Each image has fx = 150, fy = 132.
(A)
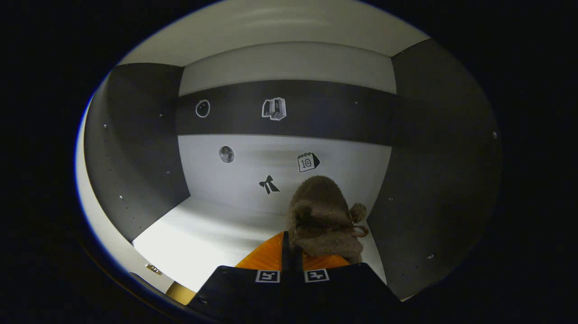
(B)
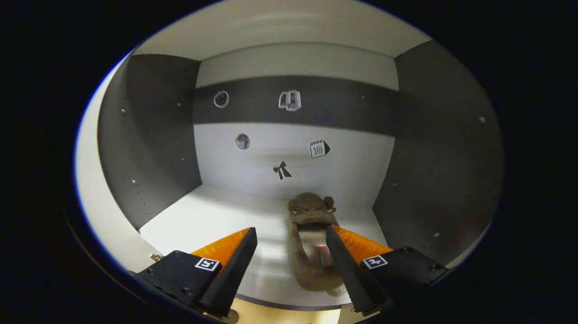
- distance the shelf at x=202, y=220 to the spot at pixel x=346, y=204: 34 cm.
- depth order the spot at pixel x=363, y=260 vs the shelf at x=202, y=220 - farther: The shelf at x=202, y=220.
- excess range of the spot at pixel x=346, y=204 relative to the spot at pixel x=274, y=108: 5 cm.
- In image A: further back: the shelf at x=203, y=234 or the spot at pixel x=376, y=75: The shelf at x=203, y=234.
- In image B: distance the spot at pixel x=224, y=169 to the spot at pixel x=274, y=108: 22 cm.
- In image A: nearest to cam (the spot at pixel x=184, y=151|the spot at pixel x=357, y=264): The spot at pixel x=357, y=264.
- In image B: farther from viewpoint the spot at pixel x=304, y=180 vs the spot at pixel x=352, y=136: The spot at pixel x=304, y=180.
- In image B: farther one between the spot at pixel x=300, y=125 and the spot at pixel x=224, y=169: The spot at pixel x=224, y=169.
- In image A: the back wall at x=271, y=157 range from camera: 28 cm.
